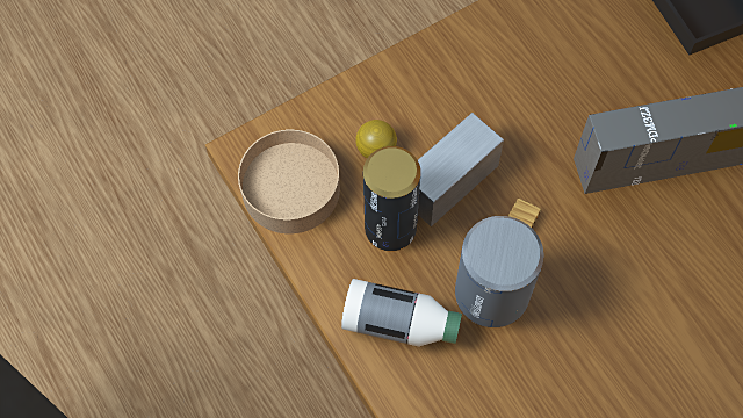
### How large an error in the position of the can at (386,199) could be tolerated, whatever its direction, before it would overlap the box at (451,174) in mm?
4mm

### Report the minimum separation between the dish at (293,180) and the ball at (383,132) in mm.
28mm

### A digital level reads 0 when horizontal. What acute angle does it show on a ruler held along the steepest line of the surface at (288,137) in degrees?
88 deg

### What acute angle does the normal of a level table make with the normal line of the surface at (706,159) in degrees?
90 deg

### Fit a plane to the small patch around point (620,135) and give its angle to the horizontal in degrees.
0 deg

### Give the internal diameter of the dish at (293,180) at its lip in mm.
100mm

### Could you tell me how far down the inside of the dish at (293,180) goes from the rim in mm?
27mm

